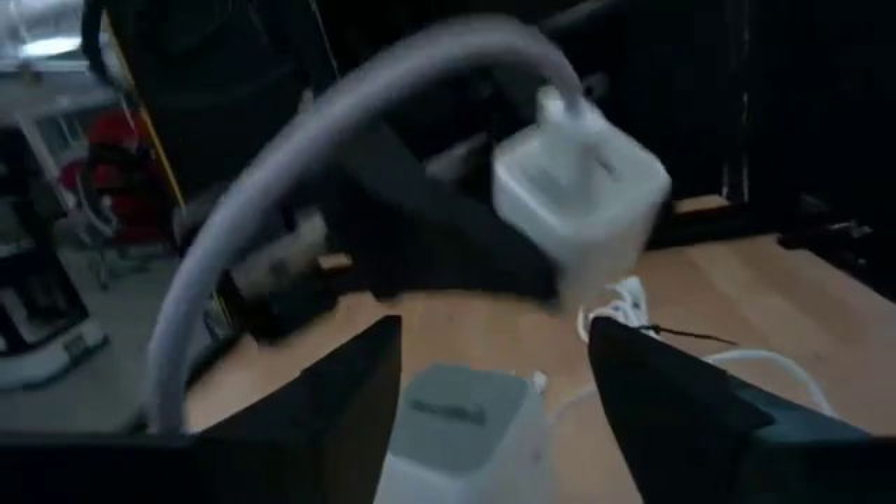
Which way in the onboard image, up or down, gets the tool pointing at the small white charger block at pixel x=583, y=184?
=> up
How far do I need to slide sideways to line up with the small white charger block at pixel x=583, y=184, in centimeters? Use signs: + is right.
=> 1.9
